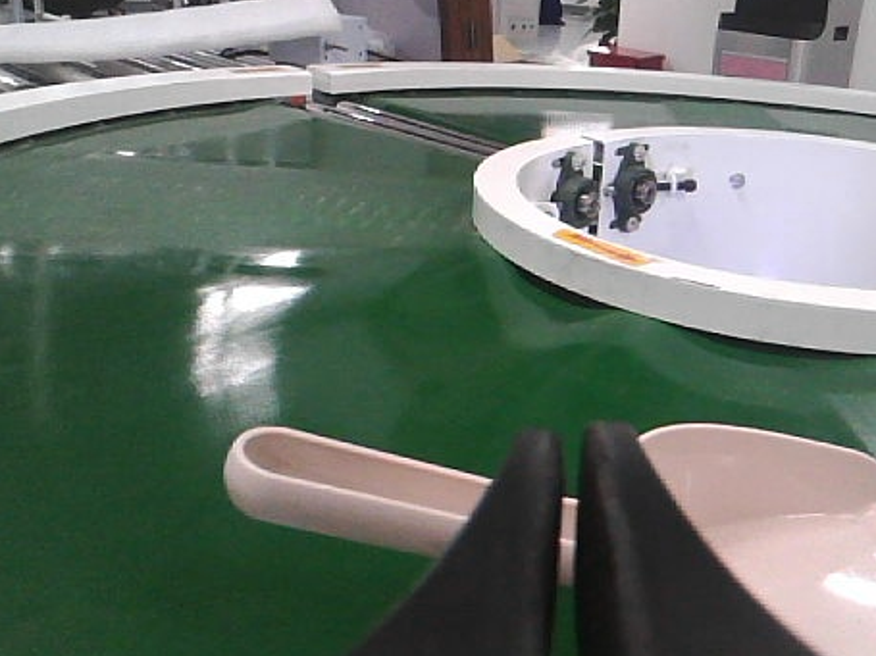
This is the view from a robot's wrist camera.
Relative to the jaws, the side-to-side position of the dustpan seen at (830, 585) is 11.1 cm right.
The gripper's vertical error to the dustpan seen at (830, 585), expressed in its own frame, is 20.0 cm down.
